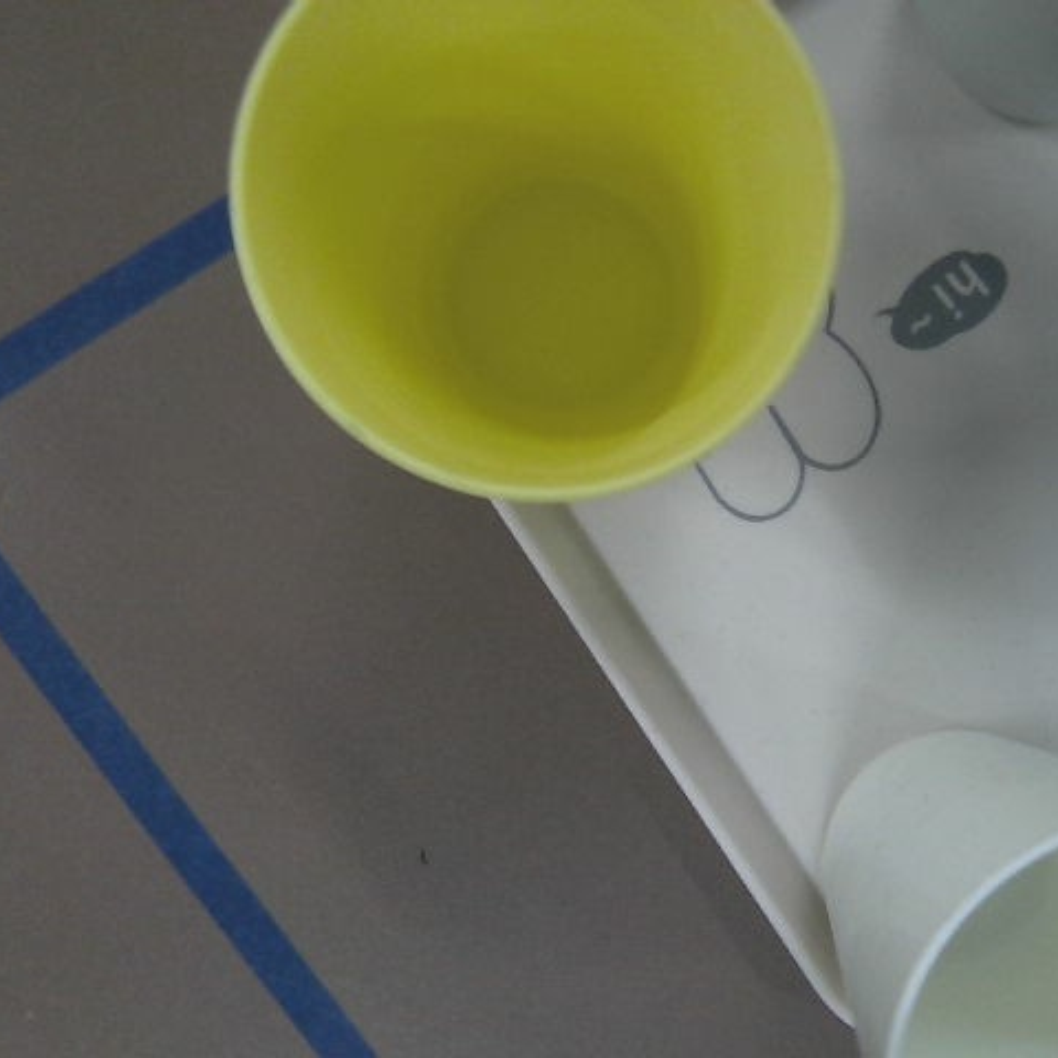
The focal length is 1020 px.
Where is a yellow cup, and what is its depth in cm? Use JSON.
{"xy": [536, 225], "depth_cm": 20.7}
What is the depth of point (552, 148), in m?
0.197
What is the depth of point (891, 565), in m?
0.223
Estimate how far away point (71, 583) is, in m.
0.209
